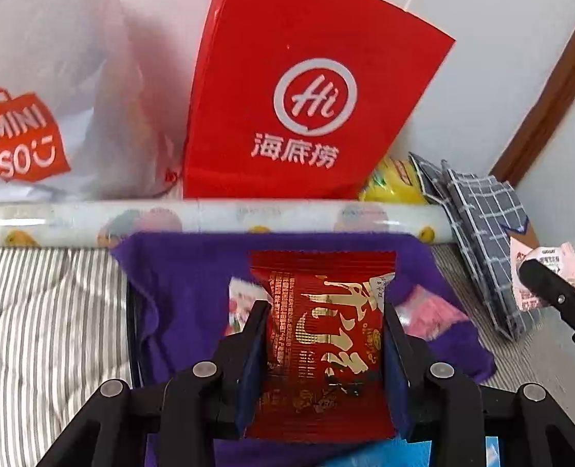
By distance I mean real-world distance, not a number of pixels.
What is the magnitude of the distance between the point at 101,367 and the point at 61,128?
7.58 inches

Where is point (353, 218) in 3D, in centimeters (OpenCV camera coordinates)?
(7.7, -1.7, 36.1)

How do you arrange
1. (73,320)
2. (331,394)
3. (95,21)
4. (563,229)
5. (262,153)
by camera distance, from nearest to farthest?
(331,394) < (95,21) < (73,320) < (262,153) < (563,229)

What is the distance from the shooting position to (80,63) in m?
0.17

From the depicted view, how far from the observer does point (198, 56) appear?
31.5cm

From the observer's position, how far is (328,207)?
35.3 cm

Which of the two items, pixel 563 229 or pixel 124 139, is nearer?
pixel 124 139

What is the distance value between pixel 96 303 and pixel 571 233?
0.81m

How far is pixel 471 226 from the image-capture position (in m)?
0.40

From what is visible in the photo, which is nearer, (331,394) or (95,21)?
(331,394)

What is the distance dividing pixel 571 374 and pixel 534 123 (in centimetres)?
54.0

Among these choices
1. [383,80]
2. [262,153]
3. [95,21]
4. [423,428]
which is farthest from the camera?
[262,153]

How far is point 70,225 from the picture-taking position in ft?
0.79

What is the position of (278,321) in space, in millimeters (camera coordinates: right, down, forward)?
(-3, 29, 103)

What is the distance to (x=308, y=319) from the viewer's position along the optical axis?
0.10m

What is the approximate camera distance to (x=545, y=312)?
1.310ft

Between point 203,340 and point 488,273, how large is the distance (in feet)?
1.23

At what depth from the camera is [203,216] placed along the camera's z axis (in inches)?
11.49

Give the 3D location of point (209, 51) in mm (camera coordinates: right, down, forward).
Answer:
(-70, -153, 231)

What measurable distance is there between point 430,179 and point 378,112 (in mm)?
226

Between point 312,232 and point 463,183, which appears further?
point 463,183

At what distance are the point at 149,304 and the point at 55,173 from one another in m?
0.15

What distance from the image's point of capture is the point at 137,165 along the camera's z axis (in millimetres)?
286
